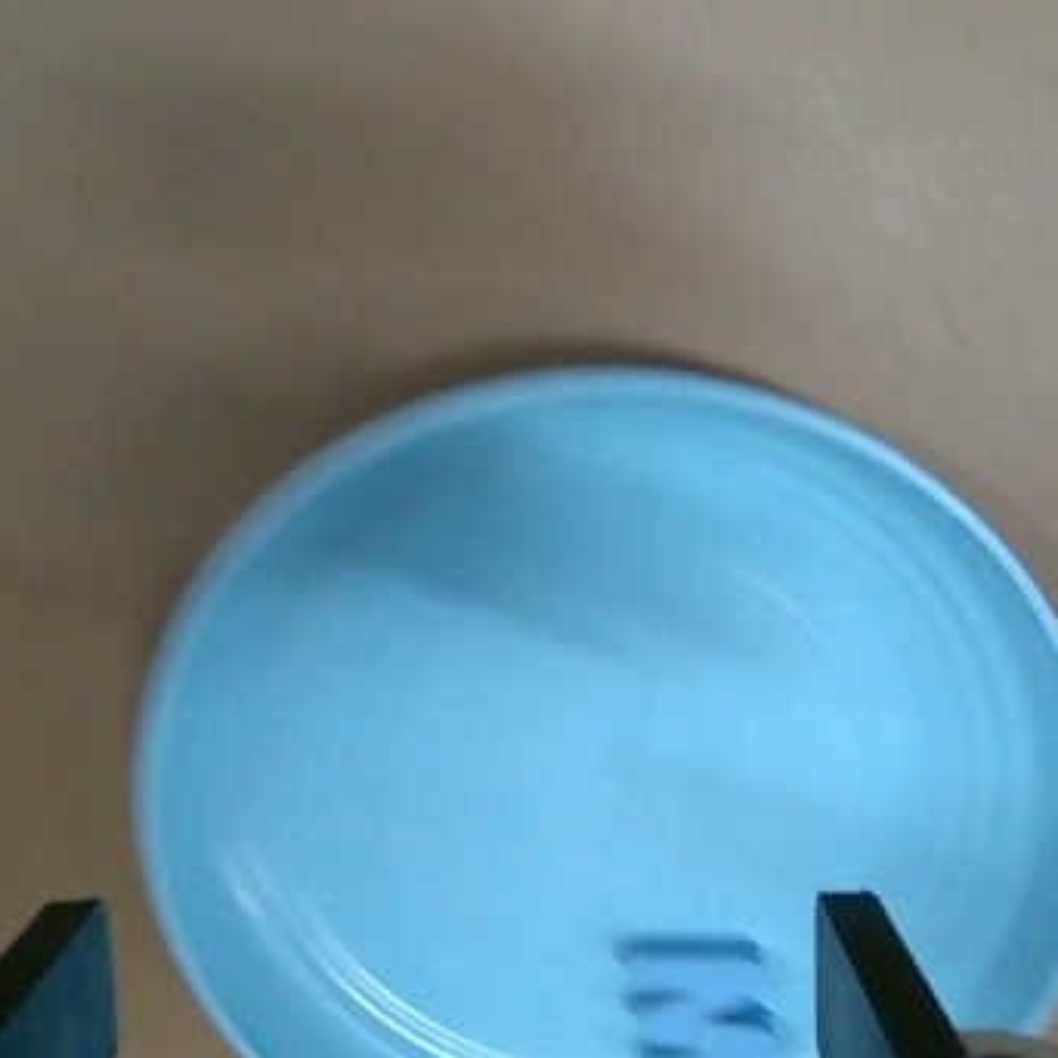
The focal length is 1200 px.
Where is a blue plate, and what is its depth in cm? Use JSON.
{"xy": [570, 626], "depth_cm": 25.3}
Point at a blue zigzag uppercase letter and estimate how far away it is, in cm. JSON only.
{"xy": [688, 1000], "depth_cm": 27.1}
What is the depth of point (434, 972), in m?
0.276
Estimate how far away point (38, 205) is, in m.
0.241
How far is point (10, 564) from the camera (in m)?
0.262
